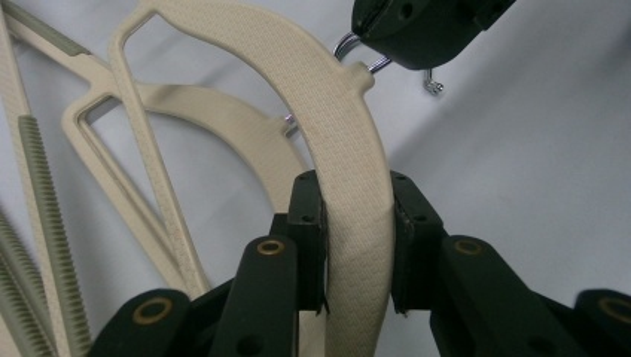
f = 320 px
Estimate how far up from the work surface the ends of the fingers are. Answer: The tips are 2.2 centimetres up.
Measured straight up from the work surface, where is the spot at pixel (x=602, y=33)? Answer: It's 0.0 centimetres up.
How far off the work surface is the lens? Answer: It's 13.1 centimetres up.
